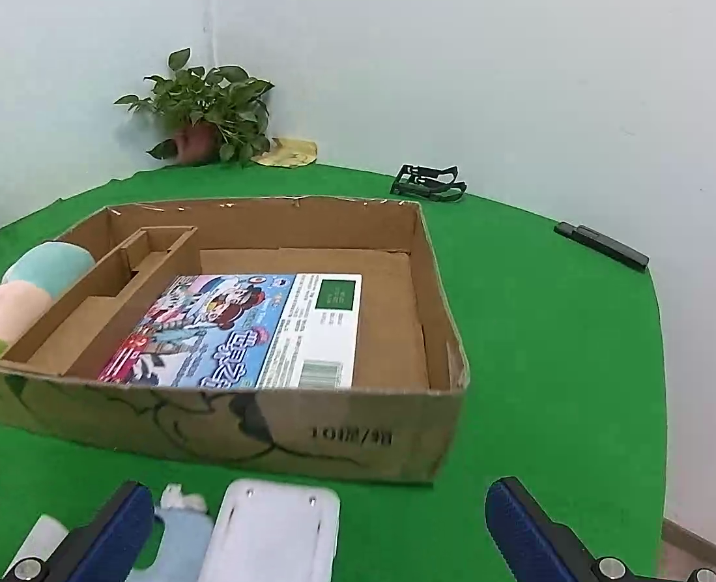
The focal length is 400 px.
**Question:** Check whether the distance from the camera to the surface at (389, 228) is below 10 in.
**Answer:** no

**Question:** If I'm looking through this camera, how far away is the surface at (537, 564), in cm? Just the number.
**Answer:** 6.7

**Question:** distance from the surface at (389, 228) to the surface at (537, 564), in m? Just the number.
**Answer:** 0.485

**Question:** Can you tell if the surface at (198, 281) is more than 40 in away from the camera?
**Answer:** no

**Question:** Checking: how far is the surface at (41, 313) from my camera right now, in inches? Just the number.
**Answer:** 11.4

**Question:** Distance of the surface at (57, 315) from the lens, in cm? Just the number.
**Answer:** 30.5

